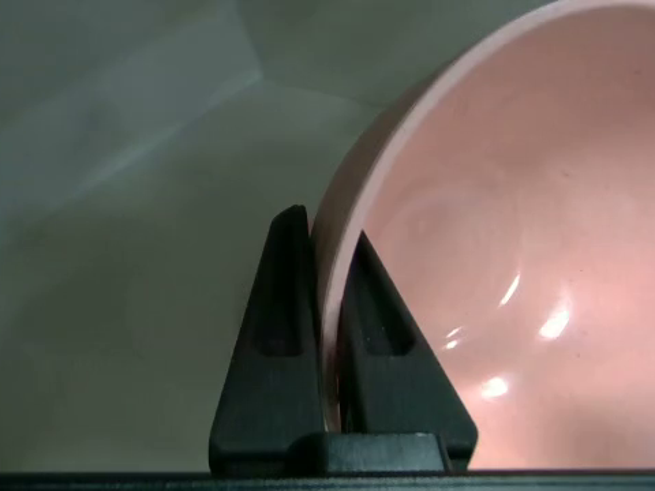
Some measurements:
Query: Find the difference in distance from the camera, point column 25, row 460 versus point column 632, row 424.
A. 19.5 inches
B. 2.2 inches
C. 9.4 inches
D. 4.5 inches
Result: D. 4.5 inches
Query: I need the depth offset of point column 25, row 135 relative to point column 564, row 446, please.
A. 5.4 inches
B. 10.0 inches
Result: B. 10.0 inches
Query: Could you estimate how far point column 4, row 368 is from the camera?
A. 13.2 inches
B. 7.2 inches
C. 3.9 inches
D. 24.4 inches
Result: A. 13.2 inches
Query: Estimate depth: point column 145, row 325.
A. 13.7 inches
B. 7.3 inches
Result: A. 13.7 inches
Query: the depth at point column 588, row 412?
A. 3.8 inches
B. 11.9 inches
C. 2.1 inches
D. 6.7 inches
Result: D. 6.7 inches
